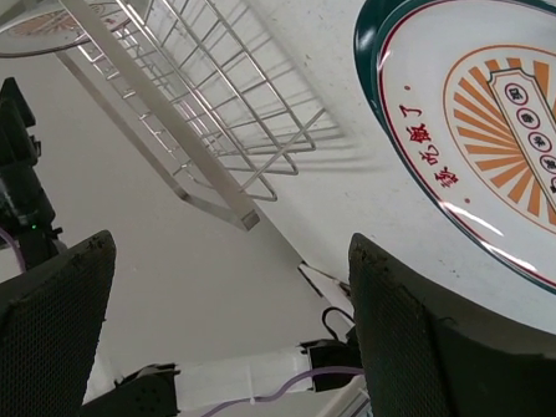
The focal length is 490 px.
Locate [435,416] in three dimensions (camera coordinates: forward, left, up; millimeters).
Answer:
(80, -25, -33)

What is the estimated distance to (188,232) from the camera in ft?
3.273

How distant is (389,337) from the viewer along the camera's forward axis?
0.343 ft

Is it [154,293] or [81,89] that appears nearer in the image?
[81,89]

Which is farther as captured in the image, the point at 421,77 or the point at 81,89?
the point at 81,89

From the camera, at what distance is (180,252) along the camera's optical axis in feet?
3.264

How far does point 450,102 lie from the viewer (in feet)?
0.833

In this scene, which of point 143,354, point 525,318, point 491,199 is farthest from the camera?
point 143,354

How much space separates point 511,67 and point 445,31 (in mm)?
33

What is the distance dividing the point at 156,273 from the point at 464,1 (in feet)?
2.883

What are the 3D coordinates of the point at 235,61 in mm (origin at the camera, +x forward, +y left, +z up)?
(479, 43, 147)

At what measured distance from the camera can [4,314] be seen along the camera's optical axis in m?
0.081

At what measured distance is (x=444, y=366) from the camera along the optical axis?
0.249 feet

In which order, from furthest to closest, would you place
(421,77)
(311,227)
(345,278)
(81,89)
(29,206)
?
(81,89) → (345,278) → (311,227) → (29,206) → (421,77)

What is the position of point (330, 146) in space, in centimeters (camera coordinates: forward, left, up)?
(45.0, -4.7, 5.8)

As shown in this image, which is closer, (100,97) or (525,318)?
(525,318)

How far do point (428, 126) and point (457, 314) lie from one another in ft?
0.697

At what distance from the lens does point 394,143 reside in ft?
1.003

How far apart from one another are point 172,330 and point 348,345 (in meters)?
0.409

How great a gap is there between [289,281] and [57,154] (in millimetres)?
543

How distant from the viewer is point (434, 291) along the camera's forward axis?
0.323 feet

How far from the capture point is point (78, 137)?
3.007 ft

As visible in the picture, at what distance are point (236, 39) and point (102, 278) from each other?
1.111 ft
